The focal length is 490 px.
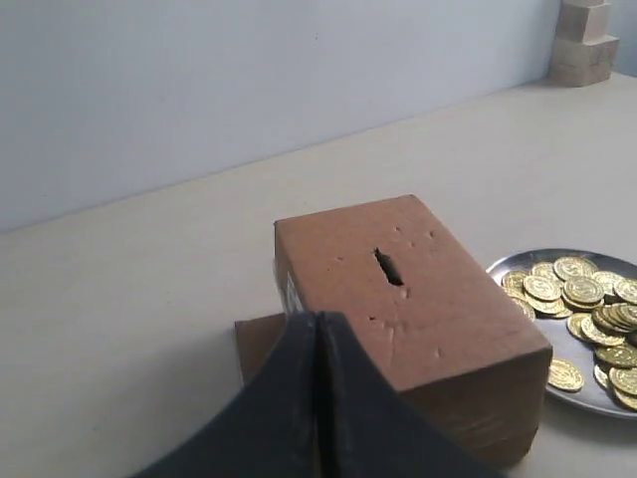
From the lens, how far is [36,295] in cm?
52.3

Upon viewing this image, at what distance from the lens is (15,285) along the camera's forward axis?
53.9 centimetres

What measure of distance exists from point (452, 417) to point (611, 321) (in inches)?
8.83

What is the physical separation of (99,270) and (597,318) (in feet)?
1.66

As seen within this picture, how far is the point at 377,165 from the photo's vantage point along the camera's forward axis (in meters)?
0.72

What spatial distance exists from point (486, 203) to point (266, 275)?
0.29 m

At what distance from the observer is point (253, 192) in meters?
0.68

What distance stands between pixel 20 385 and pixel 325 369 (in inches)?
17.17

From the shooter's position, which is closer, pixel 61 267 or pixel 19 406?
pixel 19 406

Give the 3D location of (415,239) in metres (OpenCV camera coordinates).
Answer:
(0.078, 0.018, 0.388)

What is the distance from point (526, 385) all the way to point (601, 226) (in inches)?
13.54

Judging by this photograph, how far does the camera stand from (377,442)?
0.216 ft

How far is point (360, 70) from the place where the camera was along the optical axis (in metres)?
0.77

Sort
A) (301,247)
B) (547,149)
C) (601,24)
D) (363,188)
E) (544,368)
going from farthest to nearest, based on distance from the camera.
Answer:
(601,24) → (547,149) → (363,188) → (301,247) → (544,368)

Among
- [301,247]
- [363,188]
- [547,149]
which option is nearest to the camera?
[301,247]

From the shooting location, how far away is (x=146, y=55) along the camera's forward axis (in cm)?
60.5

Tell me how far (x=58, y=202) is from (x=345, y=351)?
25.45 inches

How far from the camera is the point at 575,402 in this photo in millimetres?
363

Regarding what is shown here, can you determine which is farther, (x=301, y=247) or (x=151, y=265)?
(x=151, y=265)

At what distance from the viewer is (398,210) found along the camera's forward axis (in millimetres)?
424

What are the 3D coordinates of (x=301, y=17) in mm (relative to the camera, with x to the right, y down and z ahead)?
(-21, -274, 676)

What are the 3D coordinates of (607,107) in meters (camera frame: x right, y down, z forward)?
(0.500, -0.189, 0.851)

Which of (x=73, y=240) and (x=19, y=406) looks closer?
(x=19, y=406)
